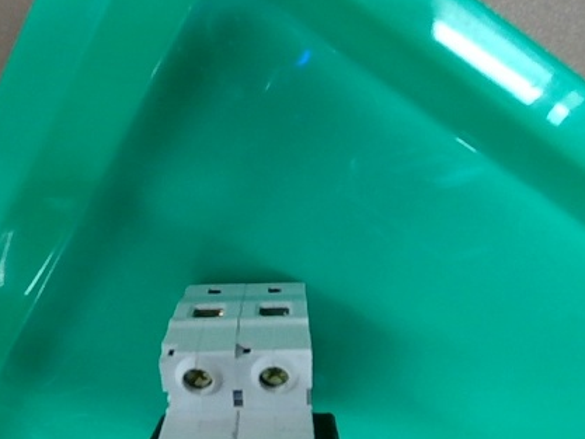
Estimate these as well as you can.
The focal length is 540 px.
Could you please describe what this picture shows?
A white, boxy plastic device with two round screw terminals, which looks like a circuit breaker, sits at the bottom edge of the view in a shiny green tray.
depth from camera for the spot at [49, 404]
About 182 mm
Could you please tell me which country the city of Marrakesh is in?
Marrakesh is in Morocco.
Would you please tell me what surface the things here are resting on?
A glossy green plastic tray.
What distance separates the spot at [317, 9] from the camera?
About 134 mm
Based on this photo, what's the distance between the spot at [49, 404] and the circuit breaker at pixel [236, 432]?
About 94 mm
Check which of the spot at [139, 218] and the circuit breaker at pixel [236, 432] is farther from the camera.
The spot at [139, 218]
